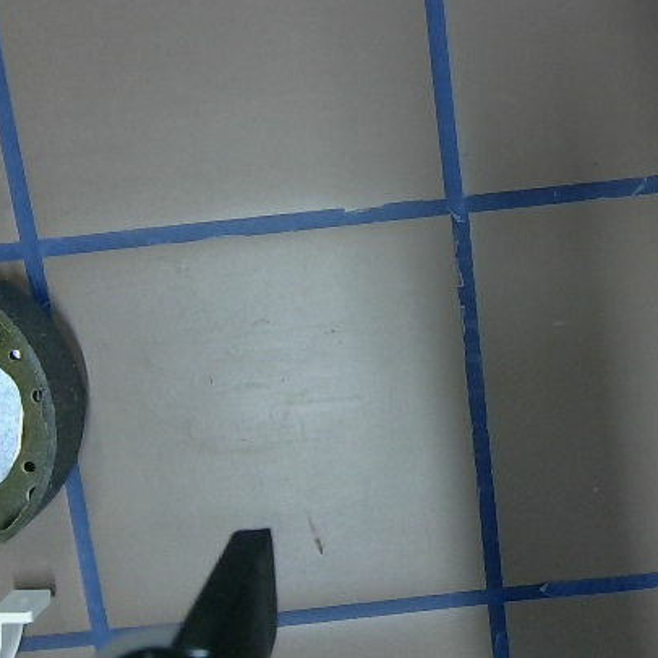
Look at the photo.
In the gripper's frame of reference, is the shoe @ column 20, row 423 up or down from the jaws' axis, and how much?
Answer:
5.8 cm down
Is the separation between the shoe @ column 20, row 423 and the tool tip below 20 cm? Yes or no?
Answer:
no
